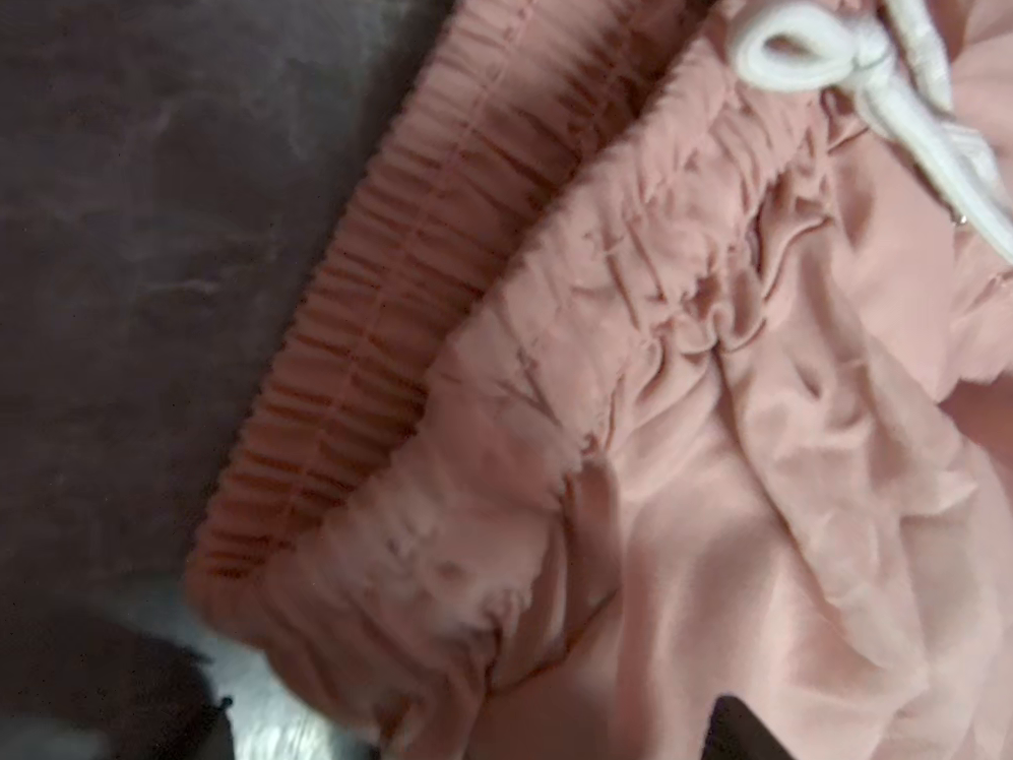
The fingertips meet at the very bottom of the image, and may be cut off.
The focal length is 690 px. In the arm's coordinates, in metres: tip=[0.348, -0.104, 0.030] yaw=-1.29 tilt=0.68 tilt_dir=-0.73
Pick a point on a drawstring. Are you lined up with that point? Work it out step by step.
Drawstring: pixel (799, 46)
Where the gripper would land if it went straight down: (386, 667)
Error right in the image ≈ 0.056 m
Error up in the image ≈ 0.092 m
Image right, in the arm's axes = (cos(yaw), sin(yaw)) = (cos(-1.29), sin(-1.29)) = (0.277, -0.961)
Image up, in the arm's axes = (-sin(yaw), cos(yaw)) = (0.961, 0.277)
Move = error right · image right + error up · image up = 0.056 · (0.277, -0.961) + 0.092 · (0.961, 0.277) = (0.104, -0.028) m
Goal = tip + move = (0.348, -0.104) + (0.104, -0.028) = (0.452, -0.132) m
Length of the move = √(0.104² + (-0.028)²) = 0.108 m
Lined up (within 0.02 m)? 0.108 ≥ 0.02, so no
